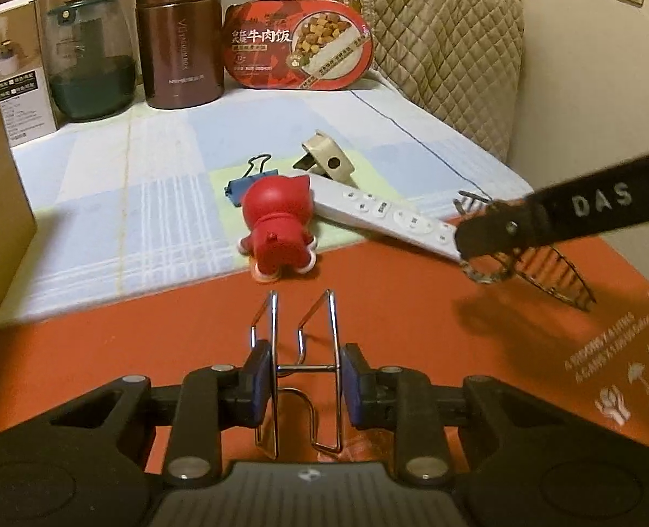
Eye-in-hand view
In this photo, of the point at (x=459, y=34) and the point at (x=253, y=57), the one closer to the camera is the point at (x=253, y=57).
From the viewpoint, the point at (x=141, y=343) is farther than the point at (x=20, y=459) by approximately 0.157m.
From the lens, the point at (x=617, y=182) is about 0.092m away.
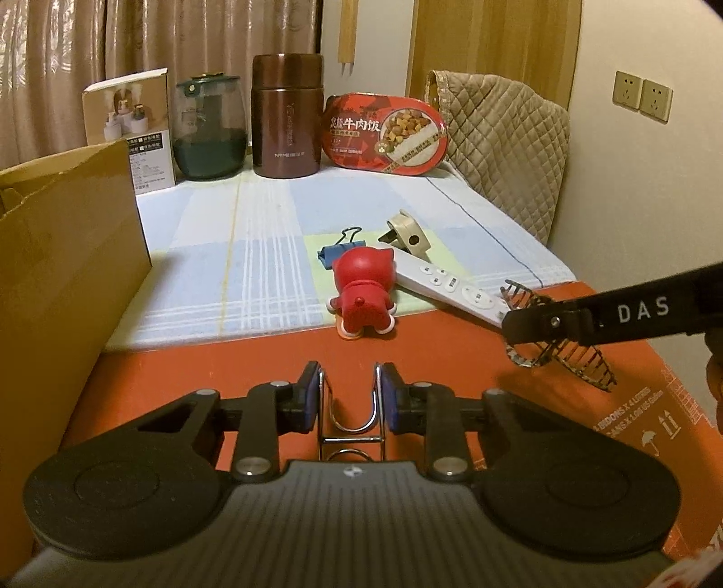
In this photo, of the point at (x=135, y=459) and the point at (x=346, y=333), the one closer to the camera is the point at (x=135, y=459).
From the viewpoint, the point at (x=453, y=239) is farther than the point at (x=586, y=489) by approximately 0.324m.
From the lens, the point at (x=433, y=84) is about 0.556m away.
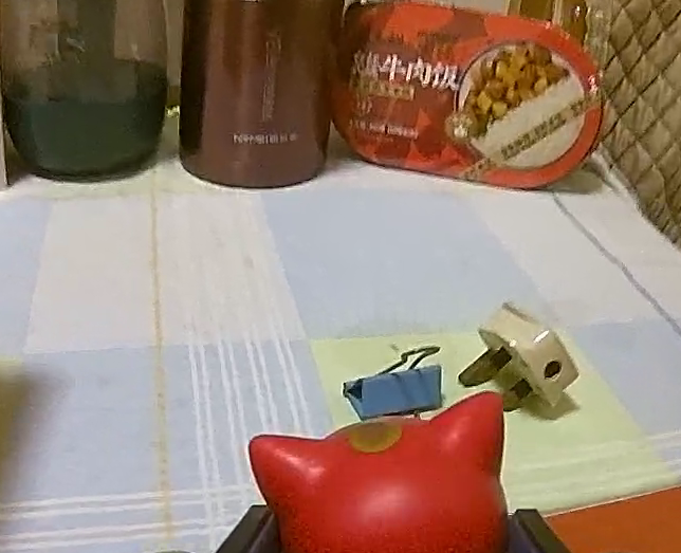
In this photo, of the point at (x=370, y=74) and the point at (x=548, y=509), the one closer to the camera is the point at (x=548, y=509).
From the lens, the point at (x=19, y=104) is about 0.507m away.
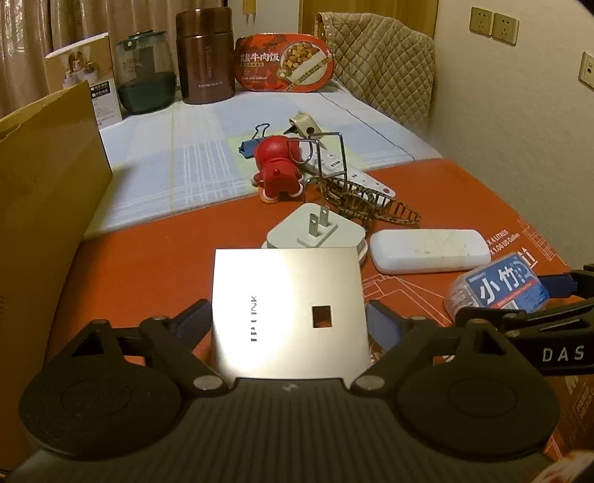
In this photo, of the point at (x=379, y=73) and the point at (x=498, y=273), the one closer to the camera is the point at (x=498, y=273).
From the lens, the point at (x=407, y=42) is about 0.592m away.
